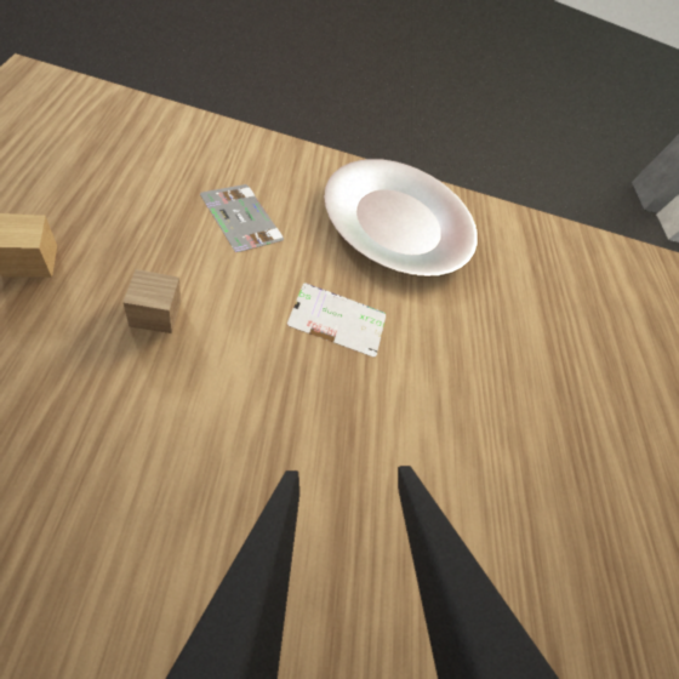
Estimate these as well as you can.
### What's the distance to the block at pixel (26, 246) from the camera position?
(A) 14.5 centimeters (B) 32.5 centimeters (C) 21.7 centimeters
B

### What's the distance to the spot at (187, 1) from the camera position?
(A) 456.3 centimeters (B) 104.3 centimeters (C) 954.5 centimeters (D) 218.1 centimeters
D

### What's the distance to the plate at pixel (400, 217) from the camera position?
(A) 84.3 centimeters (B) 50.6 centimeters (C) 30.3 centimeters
B

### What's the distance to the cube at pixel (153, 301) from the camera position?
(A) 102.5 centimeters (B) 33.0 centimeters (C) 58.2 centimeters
B

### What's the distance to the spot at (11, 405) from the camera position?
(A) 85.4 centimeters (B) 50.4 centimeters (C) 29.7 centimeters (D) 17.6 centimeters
C

